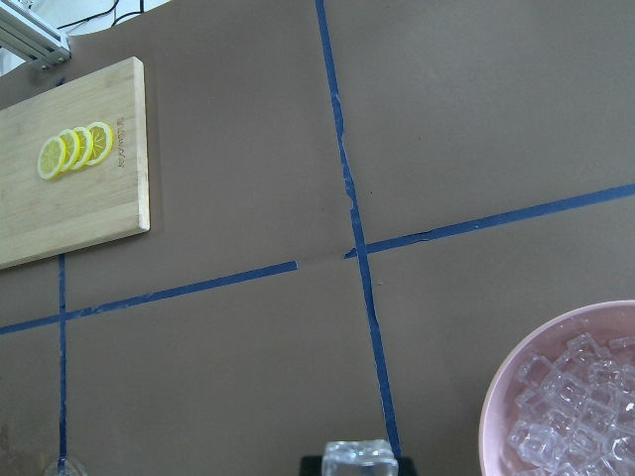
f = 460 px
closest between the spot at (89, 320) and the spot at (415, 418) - the spot at (415, 418)
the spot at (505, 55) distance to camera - 46.2 centimetres
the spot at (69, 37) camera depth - 68.5 centimetres
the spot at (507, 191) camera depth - 43.5 centimetres
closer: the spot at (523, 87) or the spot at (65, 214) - the spot at (523, 87)
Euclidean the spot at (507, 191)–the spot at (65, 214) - 53.2 centimetres
